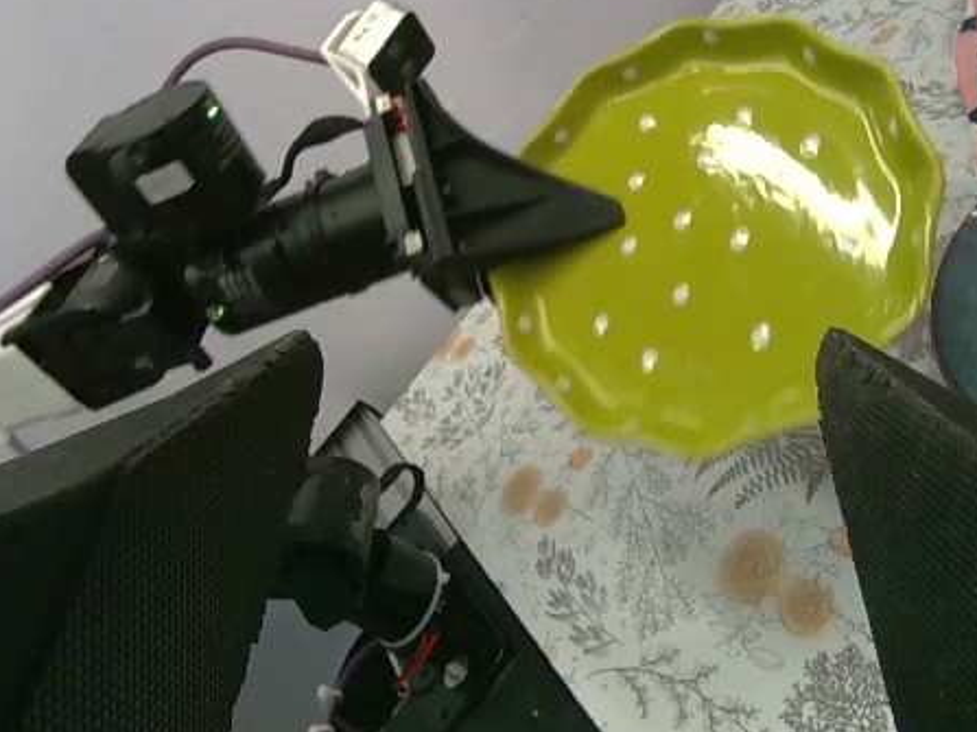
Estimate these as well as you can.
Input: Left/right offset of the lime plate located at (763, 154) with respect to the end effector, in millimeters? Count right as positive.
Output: +81
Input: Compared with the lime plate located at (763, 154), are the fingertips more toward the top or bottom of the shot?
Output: bottom
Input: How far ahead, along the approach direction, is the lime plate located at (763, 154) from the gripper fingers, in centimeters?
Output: 18.0
